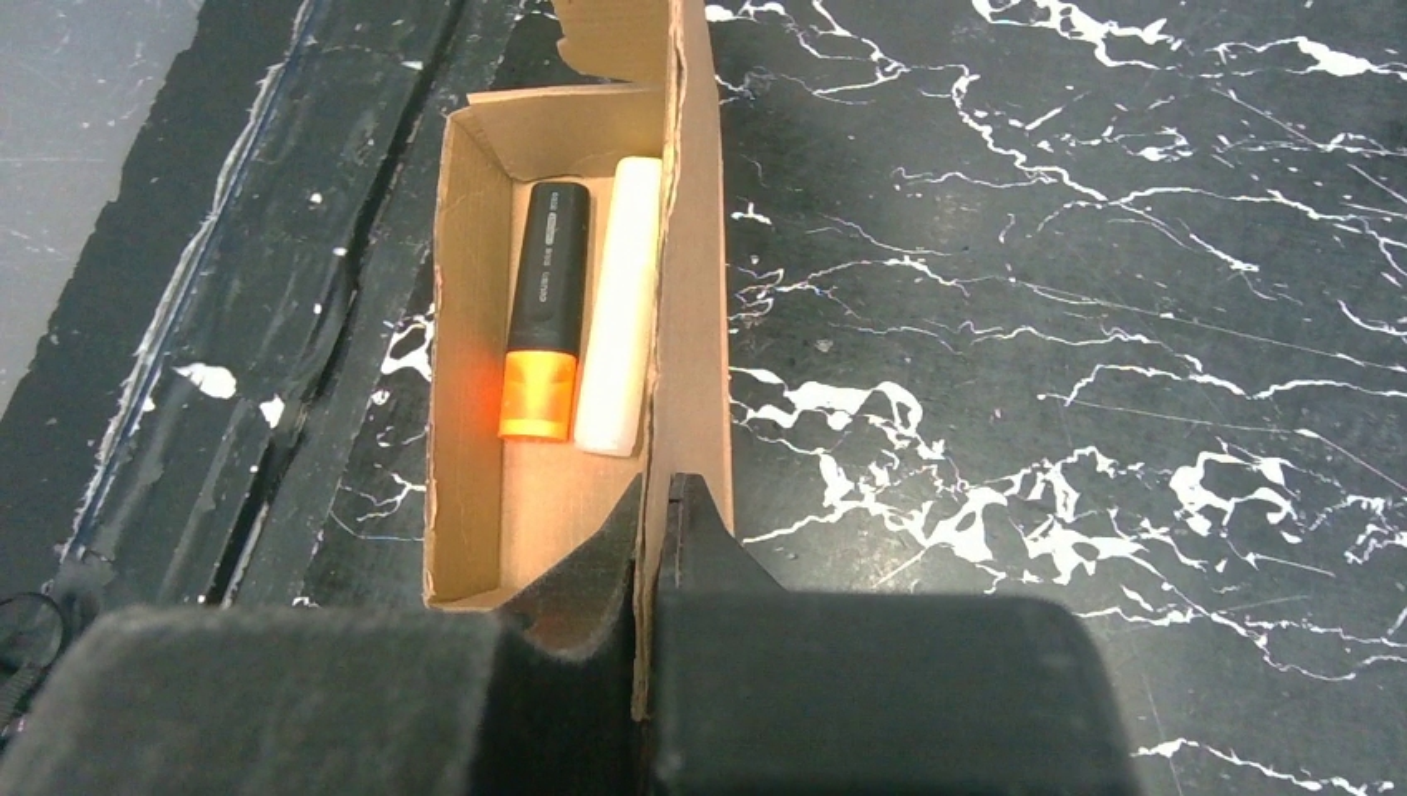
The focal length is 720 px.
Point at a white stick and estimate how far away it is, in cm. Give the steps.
Location: (618, 307)
Edges: (601, 454), (645, 159)
Span in the image = √((645 − 601)² + (454 − 159)²) = 298 px
Actual span ≈ 11.1 cm
Depth = focal length × actual span ÷ span in the image = 720 × 11.1 ÷ 298 = 26.8 cm
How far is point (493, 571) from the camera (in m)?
0.26
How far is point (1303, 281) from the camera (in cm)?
27.2
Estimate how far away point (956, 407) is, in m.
0.27
